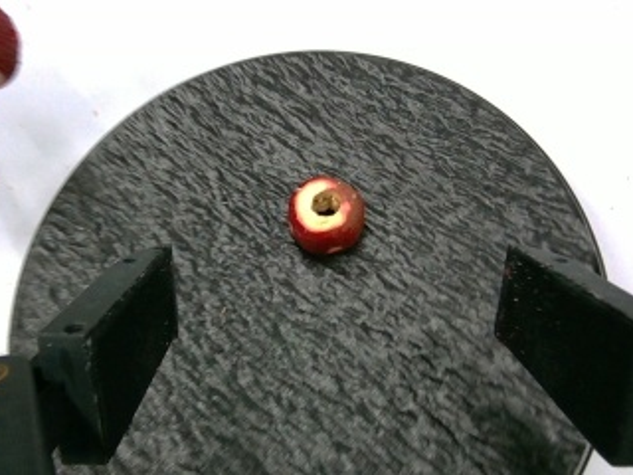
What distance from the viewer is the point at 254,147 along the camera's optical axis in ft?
0.612

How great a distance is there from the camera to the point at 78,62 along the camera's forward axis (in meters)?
0.241

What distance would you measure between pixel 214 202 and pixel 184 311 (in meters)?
0.047

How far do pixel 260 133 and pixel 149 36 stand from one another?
0.381 ft

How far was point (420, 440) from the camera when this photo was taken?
13.4 centimetres

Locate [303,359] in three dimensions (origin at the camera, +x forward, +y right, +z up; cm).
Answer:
(15.2, -0.5, -4.3)

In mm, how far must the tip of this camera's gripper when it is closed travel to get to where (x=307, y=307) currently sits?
51

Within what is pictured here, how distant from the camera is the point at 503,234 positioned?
15.7 cm

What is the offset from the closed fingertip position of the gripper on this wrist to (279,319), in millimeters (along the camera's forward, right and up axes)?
(46, -18, -22)

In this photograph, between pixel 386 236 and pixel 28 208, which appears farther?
pixel 28 208

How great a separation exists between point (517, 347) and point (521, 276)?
0.055 feet

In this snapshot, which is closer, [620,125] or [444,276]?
[444,276]

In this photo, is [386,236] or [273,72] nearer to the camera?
[386,236]

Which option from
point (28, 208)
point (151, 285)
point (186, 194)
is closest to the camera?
point (151, 285)

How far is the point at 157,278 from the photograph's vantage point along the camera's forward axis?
9.0cm

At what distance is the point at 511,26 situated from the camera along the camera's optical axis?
21.9 cm

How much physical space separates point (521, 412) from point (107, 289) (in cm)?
12.1

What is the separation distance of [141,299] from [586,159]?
0.185 m

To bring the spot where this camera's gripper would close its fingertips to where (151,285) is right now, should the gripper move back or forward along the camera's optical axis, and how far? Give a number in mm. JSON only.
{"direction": "back", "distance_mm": 26}

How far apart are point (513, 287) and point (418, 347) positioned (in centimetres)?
5.6

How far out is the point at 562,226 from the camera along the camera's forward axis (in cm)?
15.0

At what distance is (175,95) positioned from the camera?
191mm

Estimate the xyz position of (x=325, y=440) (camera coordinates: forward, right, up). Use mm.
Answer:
(139, 3, -66)

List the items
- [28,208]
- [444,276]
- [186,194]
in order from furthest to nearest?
1. [28,208]
2. [186,194]
3. [444,276]

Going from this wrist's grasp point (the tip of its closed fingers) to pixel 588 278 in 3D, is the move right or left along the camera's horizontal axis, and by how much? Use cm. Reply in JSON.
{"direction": "right", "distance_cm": 4.7}

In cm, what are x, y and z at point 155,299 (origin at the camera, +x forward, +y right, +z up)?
(8.9, -3.4, -1.3)

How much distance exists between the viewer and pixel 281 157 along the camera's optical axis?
18.5cm
